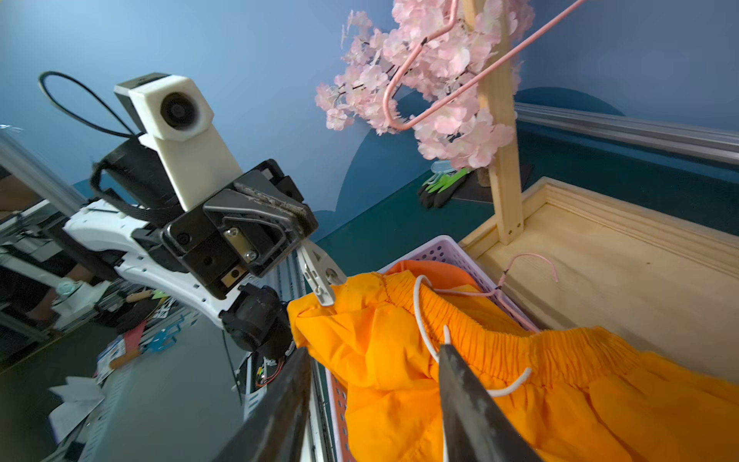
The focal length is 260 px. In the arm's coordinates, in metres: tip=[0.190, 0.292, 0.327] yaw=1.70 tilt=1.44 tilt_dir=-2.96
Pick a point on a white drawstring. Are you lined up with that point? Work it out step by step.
White drawstring: at (420, 319)
Spot straight below the gripper: below the image
Error right in the image ≈ -0.005 m
Error up in the image ≈ 0.119 m
Image right, in the arm's axes = (cos(yaw), sin(yaw)) = (cos(1.70), sin(1.70)) = (-0.129, 0.992)
Image up, in the arm's axes = (-sin(yaw), cos(yaw)) = (-0.992, -0.129)
Move = error right × image right + error up × image up = -0.005 × (-0.129, 0.992) + 0.119 × (-0.992, -0.129) = (-0.117, -0.020) m
New position = tip + move = (0.190, 0.292) + (-0.117, -0.020) = (0.073, 0.272) m
Length of the move = √((-0.117)² + (-0.020)²) = 0.119 m
Lined up (within 0.02 m)? 0.119 ≥ 0.02, so no
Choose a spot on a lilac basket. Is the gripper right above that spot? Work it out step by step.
Lilac basket: at (443, 250)
Spot straight below the gripper: below the image
Error right in the image ≈ 0.041 m
Error up in the image ≈ 0.302 m
Image right, in the arm's axes = (cos(yaw), sin(yaw)) = (cos(1.70), sin(1.70)) = (-0.129, 0.992)
Image up, in the arm's axes = (-sin(yaw), cos(yaw)) = (-0.992, -0.129)
Move = error right × image right + error up × image up = 0.041 × (-0.129, 0.992) + 0.302 × (-0.992, -0.129) = (-0.305, 0.002) m
New position = tip + move = (0.190, 0.292) + (-0.305, 0.002) = (-0.115, 0.294) m
Length of the move = √((-0.305)² + 0.002²) = 0.305 m
Lined up (within 0.02 m)? 0.305 ≥ 0.02, so no
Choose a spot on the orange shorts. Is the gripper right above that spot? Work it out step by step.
Orange shorts: at (500, 380)
Spot straight below the gripper: below the image
Error right in the image ≈ 0.053 m
Error up in the image ≈ 0.066 m
Image right, in the arm's axes = (cos(yaw), sin(yaw)) = (cos(1.70), sin(1.70)) = (-0.129, 0.992)
Image up, in the arm's axes = (-sin(yaw), cos(yaw)) = (-0.992, -0.129)
Move = error right × image right + error up × image up = 0.053 × (-0.129, 0.992) + 0.066 × (-0.992, -0.129) = (-0.072, 0.044) m
New position = tip + move = (0.190, 0.292) + (-0.072, 0.044) = (0.118, 0.336) m
Length of the move = √((-0.072)² + 0.044²) = 0.084 m
Lined up (within 0.02 m)? 0.084 ≥ 0.02, so no
